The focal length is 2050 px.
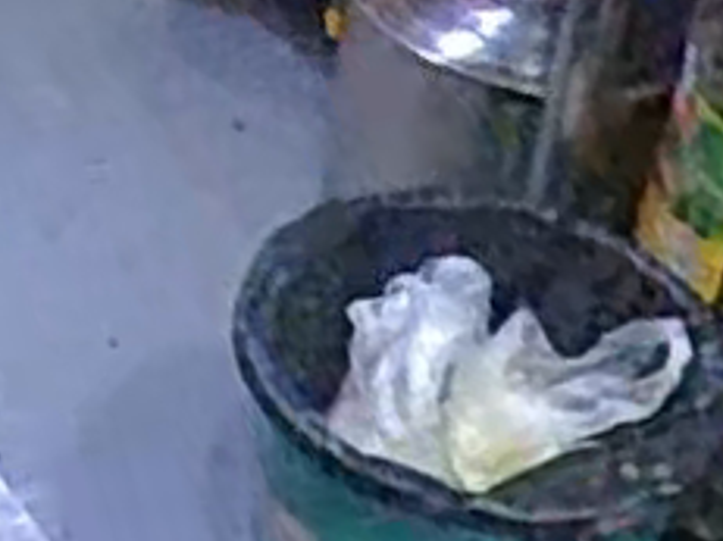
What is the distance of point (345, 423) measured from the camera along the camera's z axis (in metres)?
1.54

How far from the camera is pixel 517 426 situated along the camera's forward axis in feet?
5.14

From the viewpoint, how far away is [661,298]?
161.4cm

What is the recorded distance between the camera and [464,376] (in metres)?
1.58

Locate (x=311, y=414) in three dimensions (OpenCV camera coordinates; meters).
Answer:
(-0.038, 0.108, 1.549)

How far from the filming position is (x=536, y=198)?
166.7 centimetres

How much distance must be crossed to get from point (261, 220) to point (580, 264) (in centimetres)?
72.5

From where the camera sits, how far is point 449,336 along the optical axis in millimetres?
1594

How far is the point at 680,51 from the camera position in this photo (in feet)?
5.51

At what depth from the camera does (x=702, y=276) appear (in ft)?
5.31

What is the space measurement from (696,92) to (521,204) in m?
0.17

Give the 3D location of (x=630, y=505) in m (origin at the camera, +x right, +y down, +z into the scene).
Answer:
(0.183, 0.160, 1.442)

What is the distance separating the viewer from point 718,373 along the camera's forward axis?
61.71 inches

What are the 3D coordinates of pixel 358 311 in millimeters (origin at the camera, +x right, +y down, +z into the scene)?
(-3, 31, 1585)
